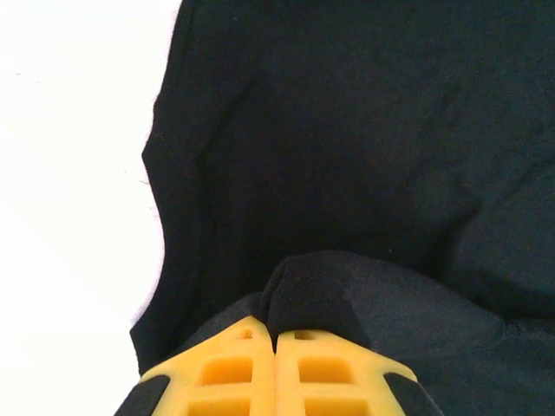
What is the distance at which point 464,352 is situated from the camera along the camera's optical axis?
24.4 cm

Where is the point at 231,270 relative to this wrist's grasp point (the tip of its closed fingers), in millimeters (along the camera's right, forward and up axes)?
(-29, 141, -7)

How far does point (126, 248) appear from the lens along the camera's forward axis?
230 millimetres

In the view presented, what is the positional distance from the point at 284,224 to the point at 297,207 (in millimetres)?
14

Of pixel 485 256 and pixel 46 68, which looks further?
pixel 485 256

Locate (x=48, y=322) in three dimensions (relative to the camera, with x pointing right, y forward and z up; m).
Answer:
(-0.154, 0.232, -0.078)

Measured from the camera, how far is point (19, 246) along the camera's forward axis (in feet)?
0.738

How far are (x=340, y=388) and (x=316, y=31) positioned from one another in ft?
0.722

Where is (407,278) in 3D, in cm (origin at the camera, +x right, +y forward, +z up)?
(8.0, 20.2, -4.1)

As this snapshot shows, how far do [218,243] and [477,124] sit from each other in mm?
199

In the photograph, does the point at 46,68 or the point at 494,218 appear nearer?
the point at 46,68

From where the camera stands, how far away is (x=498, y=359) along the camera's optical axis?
0.806ft

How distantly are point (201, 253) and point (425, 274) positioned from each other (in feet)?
0.524

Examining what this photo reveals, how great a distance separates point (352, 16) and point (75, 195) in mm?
218

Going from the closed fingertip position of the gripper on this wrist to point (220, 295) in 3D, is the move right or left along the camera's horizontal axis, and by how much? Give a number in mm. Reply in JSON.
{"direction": "left", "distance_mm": 37}

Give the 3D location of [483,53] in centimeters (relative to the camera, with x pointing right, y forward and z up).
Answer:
(14.5, 23.1, 10.7)

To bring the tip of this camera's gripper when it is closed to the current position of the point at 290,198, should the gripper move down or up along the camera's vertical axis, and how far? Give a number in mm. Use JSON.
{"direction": "up", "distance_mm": 43}

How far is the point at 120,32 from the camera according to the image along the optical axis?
214mm

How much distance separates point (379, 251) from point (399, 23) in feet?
0.508

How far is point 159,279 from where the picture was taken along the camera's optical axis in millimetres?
231

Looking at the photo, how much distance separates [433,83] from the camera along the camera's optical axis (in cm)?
23.1

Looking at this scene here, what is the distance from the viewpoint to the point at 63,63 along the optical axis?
214 mm

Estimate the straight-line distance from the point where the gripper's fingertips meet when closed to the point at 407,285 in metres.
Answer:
0.131

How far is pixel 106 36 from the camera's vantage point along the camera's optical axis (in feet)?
0.702
